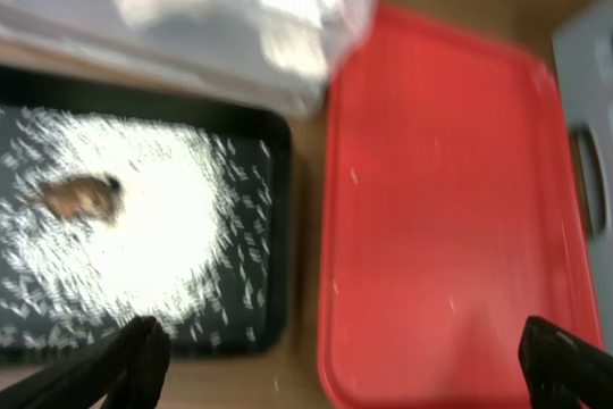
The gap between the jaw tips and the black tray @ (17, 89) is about 300 millimetres.
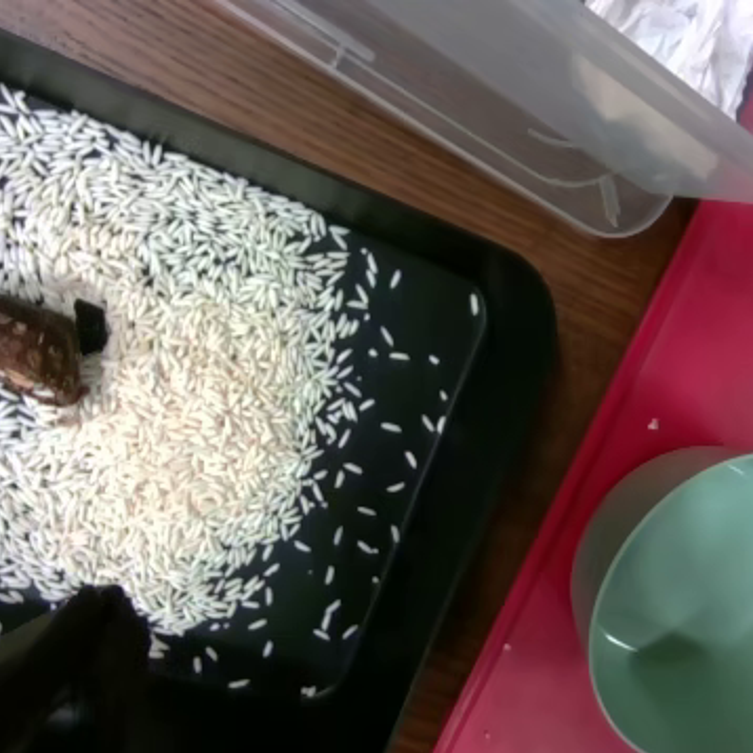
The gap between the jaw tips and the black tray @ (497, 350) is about 143 millimetres.
